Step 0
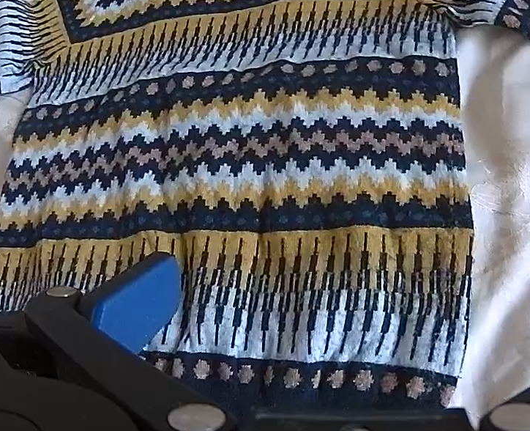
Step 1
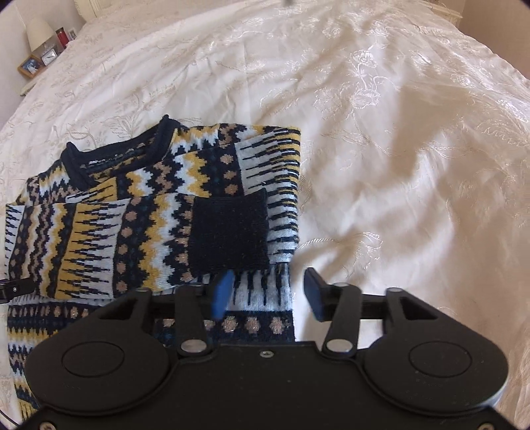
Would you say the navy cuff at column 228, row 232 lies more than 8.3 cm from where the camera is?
Yes
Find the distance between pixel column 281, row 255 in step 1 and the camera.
About 18.3 cm
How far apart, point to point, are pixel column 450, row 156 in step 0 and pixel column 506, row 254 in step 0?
About 7.6 cm
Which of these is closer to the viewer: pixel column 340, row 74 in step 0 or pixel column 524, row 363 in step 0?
Pixel column 524, row 363 in step 0
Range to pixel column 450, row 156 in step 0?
About 34.8 cm
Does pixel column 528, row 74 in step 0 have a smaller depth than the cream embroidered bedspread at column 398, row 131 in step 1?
No
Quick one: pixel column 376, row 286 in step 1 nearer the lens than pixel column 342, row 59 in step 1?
Yes
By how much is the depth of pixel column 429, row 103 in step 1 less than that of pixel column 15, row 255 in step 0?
17.4 cm
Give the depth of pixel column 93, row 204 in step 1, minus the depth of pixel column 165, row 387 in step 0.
16.2 cm
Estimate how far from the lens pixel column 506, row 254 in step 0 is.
About 32.0 cm
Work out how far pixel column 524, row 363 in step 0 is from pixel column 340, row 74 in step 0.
About 24.4 cm
